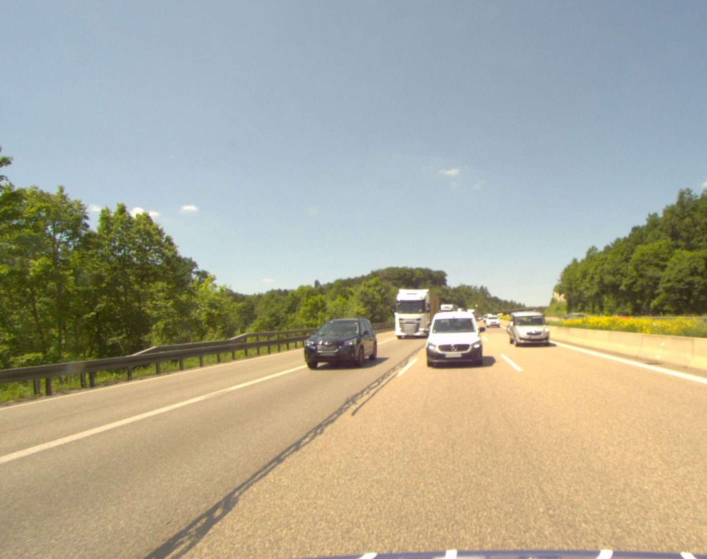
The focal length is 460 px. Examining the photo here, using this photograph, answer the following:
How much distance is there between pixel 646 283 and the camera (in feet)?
207

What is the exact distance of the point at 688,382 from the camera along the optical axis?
8.89 metres

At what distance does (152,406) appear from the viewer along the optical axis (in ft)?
35.2

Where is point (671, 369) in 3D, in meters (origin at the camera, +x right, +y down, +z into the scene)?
(8.82, 2.46, 11.02)

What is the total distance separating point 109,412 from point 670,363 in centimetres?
1383

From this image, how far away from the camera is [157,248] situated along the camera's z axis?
91.2ft

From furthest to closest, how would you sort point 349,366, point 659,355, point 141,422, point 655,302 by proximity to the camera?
point 655,302, point 349,366, point 659,355, point 141,422

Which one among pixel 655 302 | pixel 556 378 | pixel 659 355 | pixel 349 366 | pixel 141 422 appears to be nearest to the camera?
pixel 141 422

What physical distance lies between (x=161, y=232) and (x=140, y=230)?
1802 millimetres

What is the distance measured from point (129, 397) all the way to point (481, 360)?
10.1 metres

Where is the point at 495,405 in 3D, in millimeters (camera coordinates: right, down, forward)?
(2665, 2348, 7999)

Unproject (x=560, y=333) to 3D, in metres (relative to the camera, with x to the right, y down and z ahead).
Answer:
(13.01, 3.32, 26.53)

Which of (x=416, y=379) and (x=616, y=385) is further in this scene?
(x=416, y=379)

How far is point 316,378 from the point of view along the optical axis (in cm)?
1388

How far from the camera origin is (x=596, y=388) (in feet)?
29.5

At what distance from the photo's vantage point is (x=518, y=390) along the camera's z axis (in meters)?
9.36

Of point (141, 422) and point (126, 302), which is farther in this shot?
point (126, 302)

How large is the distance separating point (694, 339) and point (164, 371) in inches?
692

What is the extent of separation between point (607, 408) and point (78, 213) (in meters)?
26.4

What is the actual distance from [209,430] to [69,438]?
2122 mm

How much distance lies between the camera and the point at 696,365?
395 inches

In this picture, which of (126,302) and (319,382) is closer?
(319,382)

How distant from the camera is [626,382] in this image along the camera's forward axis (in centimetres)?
947
